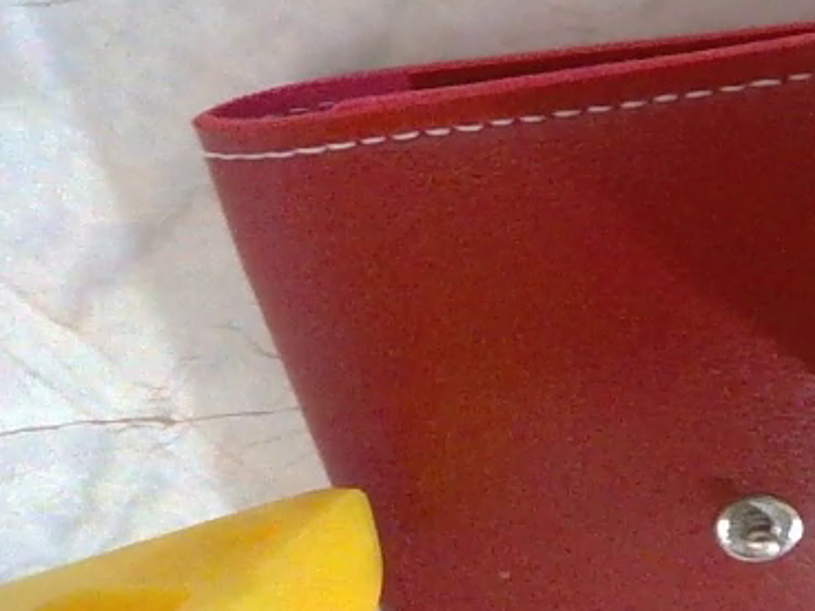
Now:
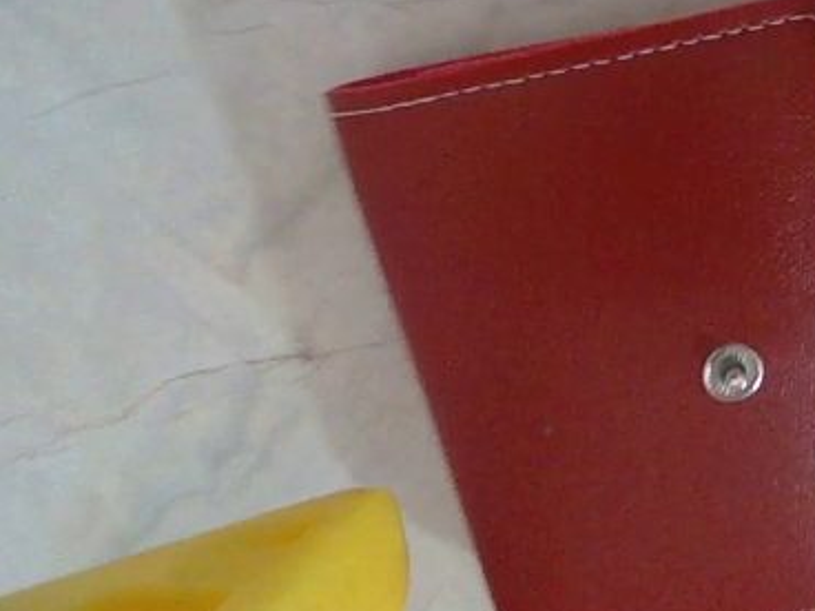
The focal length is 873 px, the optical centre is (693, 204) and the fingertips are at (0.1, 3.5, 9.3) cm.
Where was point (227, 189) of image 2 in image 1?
[47, 209]
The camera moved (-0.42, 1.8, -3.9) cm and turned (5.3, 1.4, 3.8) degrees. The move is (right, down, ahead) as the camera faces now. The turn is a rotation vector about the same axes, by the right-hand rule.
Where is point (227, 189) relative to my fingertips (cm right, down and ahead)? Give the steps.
Match in image 1: (47, 209)
Lens distortion: small
Without the rotation = (47, 209) rotated by (-5.3, -1.4, -3.8) degrees = (13, 336)
Shift in x = 13 − 227 = -214 px
Pixels from centre = 13 − 693 = -680 px
Depth = (focal length × move right − pixels from centre × move ahead) / shift = (873 × (-0.42) − (-680) × (-3.9)) / (-214) = (-366.66 − 2652) / (-214) = -3018.66 / (-214) = 14.1 cm
Right of the camera = (x − centre x) × depth / focal length = (227 − 693) × 14.1 / 873 = -7.5 cm
Down from the camera = (y − centre y) × depth / focal length = (189 − 204) × 14.1 / 873 = -0.2 cm
From the fingertips = (right, down, depth) − fingertips = (-7.5, -0.2, 14.1) − (0.1, 3.5, 9.3) = (-7.6, -3.7, 4.8) cm
Between the fingers? no
